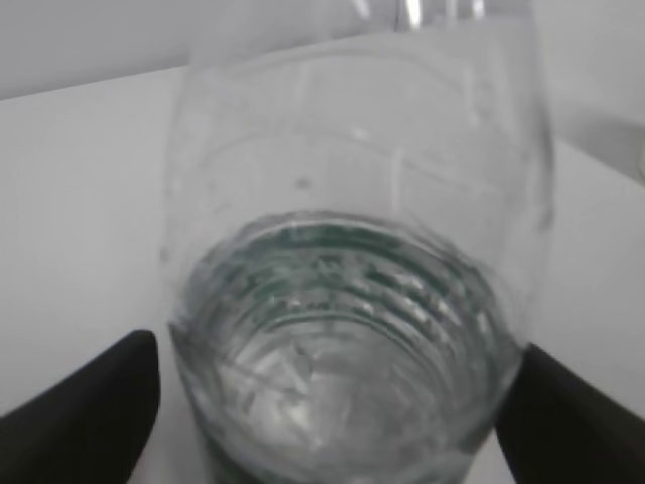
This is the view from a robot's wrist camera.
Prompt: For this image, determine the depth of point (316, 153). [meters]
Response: 0.311 m.

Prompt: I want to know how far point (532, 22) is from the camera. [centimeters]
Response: 53.1 cm.

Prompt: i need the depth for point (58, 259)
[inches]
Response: 9.1 in.

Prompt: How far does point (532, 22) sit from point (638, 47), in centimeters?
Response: 10.5 cm.

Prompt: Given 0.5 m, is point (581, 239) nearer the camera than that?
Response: Yes.

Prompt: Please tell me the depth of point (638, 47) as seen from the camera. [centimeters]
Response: 48.2 cm.

